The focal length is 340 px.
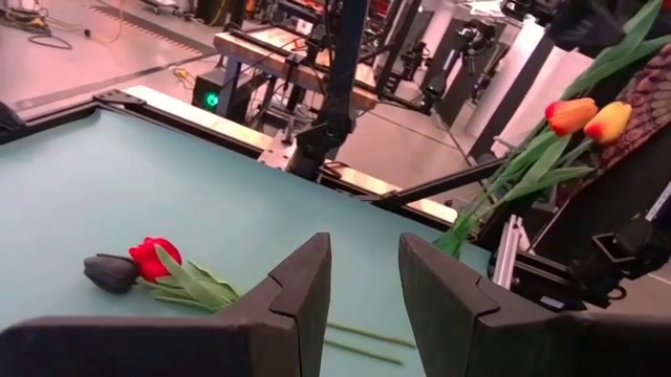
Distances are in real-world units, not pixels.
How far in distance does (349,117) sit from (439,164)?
3339 millimetres

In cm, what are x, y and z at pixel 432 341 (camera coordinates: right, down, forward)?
(2.2, 3.5, 7.9)

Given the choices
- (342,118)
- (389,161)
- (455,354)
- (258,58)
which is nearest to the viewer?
(455,354)

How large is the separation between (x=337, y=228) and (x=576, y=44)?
14.89 inches

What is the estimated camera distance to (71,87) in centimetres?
239.4

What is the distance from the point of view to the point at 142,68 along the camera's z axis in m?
3.113

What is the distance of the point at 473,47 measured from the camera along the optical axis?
1.703 meters

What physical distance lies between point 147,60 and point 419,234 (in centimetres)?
365.9

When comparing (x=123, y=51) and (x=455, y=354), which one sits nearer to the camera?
(x=455, y=354)

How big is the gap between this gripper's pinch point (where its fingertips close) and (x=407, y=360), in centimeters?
32.9

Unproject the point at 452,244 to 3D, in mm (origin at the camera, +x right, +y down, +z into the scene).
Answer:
(165, 76, 487)

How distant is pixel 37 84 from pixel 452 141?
14.220ft

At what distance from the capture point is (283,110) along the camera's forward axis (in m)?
2.704

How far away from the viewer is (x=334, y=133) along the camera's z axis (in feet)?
1.798

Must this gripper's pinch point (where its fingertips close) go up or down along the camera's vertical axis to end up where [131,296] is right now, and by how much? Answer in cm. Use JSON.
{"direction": "down", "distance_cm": 8.2}

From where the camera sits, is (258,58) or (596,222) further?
(596,222)

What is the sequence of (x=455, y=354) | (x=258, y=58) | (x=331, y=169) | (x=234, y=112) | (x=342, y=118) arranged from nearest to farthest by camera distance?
1. (x=455, y=354)
2. (x=342, y=118)
3. (x=331, y=169)
4. (x=258, y=58)
5. (x=234, y=112)

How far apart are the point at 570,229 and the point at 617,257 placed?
2.036 m

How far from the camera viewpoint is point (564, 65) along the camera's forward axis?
2.884m

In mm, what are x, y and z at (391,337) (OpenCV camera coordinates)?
(64, 173, 400)

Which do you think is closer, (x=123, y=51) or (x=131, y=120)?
(x=131, y=120)

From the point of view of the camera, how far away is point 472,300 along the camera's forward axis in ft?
0.214

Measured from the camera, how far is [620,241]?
639 mm

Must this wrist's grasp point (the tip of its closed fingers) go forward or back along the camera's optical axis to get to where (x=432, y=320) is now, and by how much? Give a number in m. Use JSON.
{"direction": "back", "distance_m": 0.031}

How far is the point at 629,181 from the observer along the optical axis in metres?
2.066

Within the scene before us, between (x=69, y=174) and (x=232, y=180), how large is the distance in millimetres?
206

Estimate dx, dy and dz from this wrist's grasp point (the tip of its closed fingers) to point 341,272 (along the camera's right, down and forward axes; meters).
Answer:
(-0.005, 0.091, 0.349)
